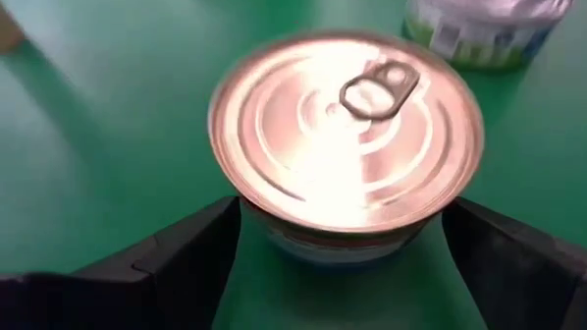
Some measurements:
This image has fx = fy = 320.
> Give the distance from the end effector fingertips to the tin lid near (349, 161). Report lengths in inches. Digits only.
1.2
